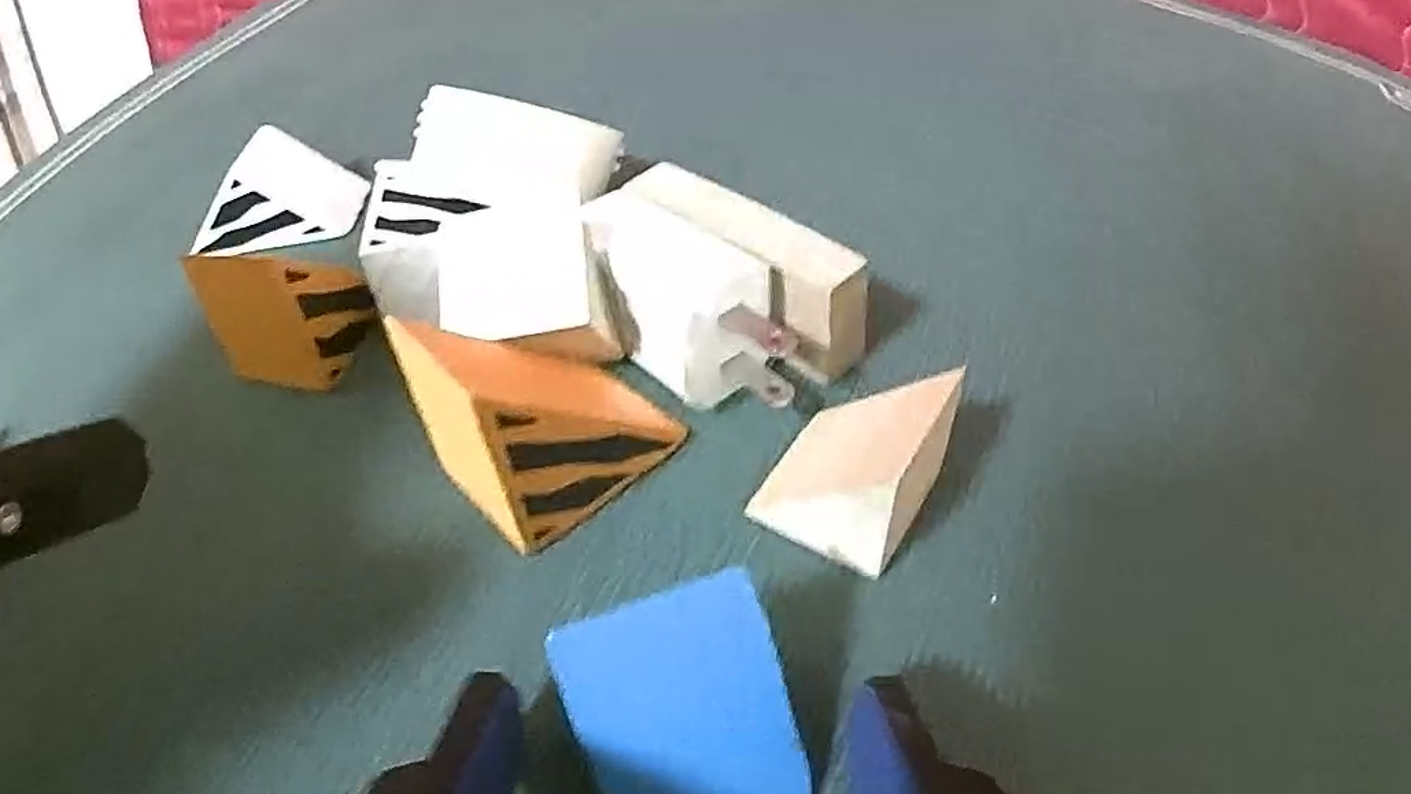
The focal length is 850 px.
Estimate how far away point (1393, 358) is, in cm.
17.7
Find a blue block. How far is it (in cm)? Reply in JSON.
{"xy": [673, 686], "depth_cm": 11.4}
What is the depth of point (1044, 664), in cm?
13.2
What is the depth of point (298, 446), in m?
0.176
